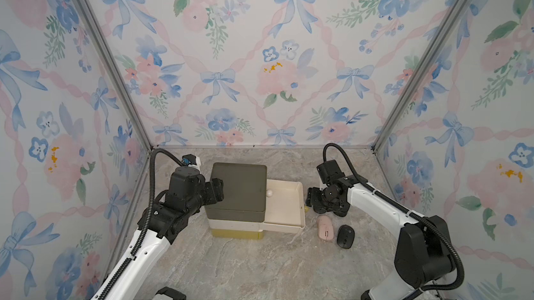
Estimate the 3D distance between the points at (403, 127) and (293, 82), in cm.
53.7
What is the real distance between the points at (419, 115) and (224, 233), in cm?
92.1
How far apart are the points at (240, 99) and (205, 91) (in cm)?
15.6
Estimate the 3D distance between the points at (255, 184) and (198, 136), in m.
0.532
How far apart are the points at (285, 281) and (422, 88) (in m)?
0.922
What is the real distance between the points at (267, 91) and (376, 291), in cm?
82.5
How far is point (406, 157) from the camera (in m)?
1.049
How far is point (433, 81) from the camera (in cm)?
90.1
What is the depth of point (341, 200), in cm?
67.0
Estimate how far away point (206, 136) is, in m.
1.224
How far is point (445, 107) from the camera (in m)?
0.841
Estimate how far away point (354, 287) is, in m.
0.819
